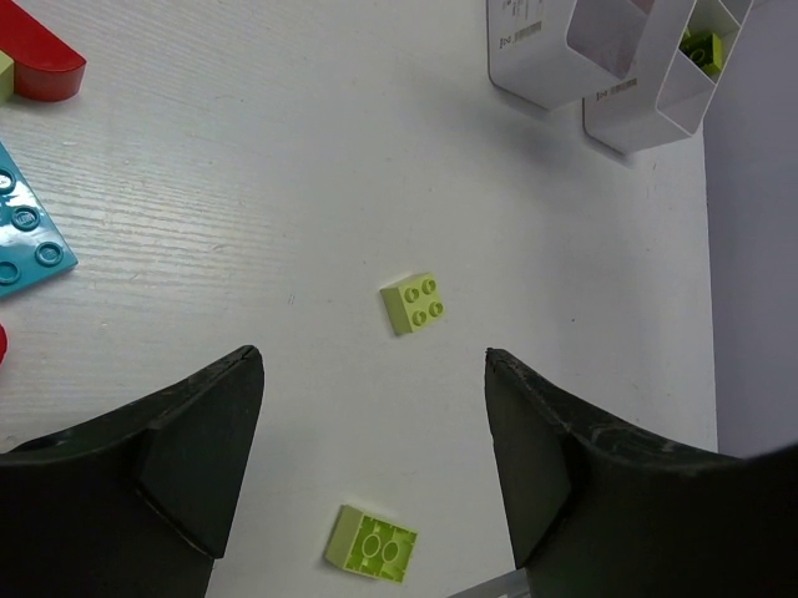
Question: With two side-by-side cameras at this spot, which would have the bigger pixel offset between views: the red lego at (x=48, y=69) or the yellow lego at (x=414, y=305)?
Answer: The red lego

Question: Suppose you skip the yellow lego at (x=414, y=305) except when it is nearer the camera than the red lego at (x=48, y=69). Do you skip the yellow lego at (x=414, y=305)?
Answer: Yes

Question: Turn the photo upside down with a half-turn. Is the yellow lego at (x=414, y=305) then to the left or right of the red lego at (x=48, y=69)?
Answer: Left

Question: If you slide a sheet of paper up over the printed photo from its bottom edge, which of the yellow lego at (x=414, y=305) or the red lego at (x=48, y=69) gets hidden first?
Answer: The yellow lego

Question: Answer true or false: in the wrist camera view, the gripper is to the right of the red lego at (x=48, y=69).
Answer: True

